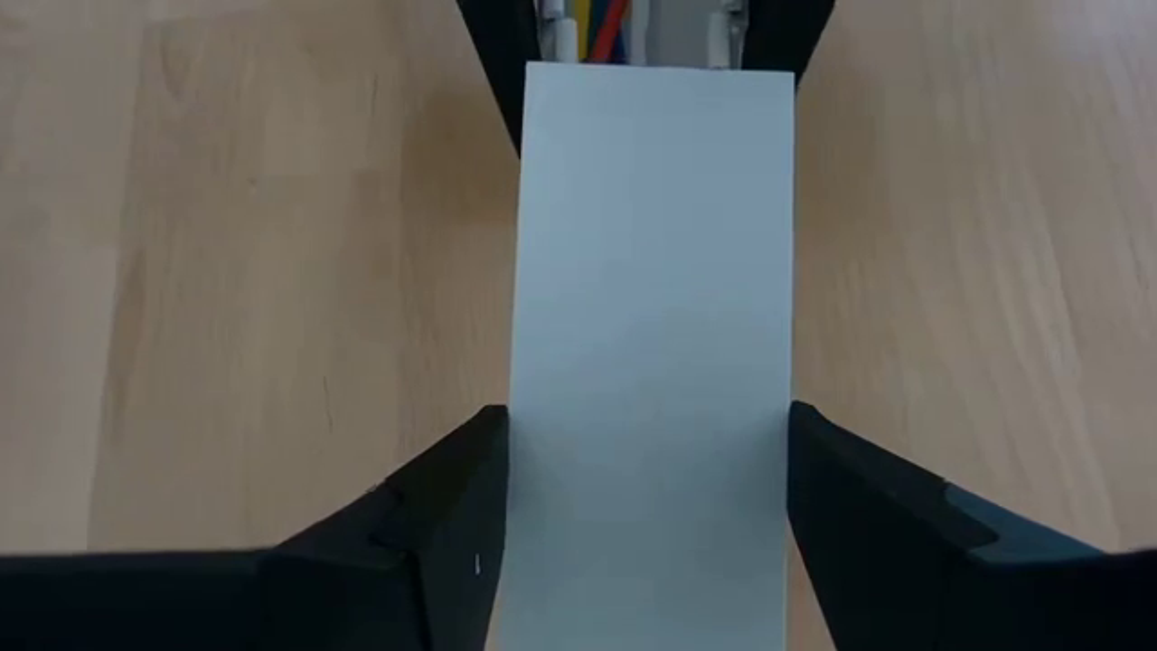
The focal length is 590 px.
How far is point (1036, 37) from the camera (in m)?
0.161
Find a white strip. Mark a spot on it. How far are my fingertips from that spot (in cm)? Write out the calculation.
Where the fingertips would meet: pixel (638, 428), depth ≈ 10.9 cm
White strip: pixel (653, 362), depth ≈ 10.2 cm
Forward = object depth − fingertip depth = 10.2 − 10.9 = -0.7 cm
Right of the fingertips ≈ 0.2 cm
Down from the fingertips ≈ -1.2 cm
Distance = √(forward² + right² + down²) = √((-0.7)² + 0.2² + (-1.2)²) = 1.4 cm
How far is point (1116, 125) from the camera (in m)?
0.154
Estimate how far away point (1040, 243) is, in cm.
14.9
